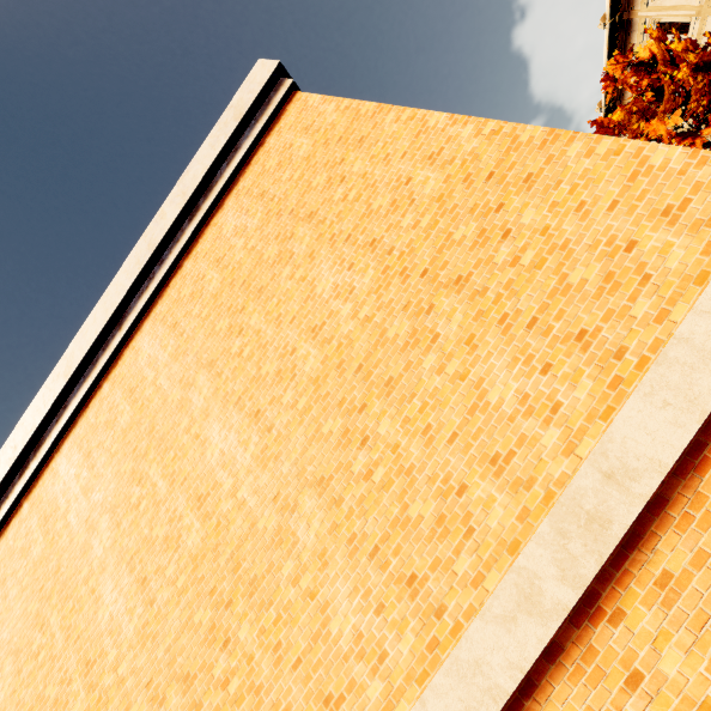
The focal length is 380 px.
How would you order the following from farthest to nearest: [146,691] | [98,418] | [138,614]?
1. [98,418]
2. [138,614]
3. [146,691]

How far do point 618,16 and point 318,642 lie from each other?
2702 cm

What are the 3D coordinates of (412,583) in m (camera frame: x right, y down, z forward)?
(0.44, 1.77, 3.01)

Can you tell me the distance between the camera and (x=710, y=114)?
14.7 meters

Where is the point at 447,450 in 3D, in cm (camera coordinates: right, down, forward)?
(76, 78, 318)

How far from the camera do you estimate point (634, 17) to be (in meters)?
17.8

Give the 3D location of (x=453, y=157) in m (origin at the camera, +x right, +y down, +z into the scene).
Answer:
(1.04, -2.12, 4.05)

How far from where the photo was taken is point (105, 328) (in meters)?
6.19

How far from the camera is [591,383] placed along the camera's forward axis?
2.81 metres

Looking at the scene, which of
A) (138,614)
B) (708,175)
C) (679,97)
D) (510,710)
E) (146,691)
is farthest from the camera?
(679,97)

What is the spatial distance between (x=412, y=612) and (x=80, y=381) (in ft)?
20.1

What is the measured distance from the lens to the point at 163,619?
4.11 m

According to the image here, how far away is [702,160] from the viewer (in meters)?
2.88

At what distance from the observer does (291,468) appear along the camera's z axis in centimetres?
388

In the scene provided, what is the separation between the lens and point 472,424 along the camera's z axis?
314 centimetres

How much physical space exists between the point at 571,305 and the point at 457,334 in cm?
92

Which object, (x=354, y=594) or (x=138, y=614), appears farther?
(x=138, y=614)

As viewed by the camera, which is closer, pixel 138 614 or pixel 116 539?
pixel 138 614

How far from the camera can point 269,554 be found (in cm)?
371

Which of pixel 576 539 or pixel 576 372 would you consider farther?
pixel 576 372

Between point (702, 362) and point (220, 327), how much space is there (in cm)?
484

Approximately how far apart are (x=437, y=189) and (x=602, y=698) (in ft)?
13.8

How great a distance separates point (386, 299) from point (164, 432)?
11.1 ft
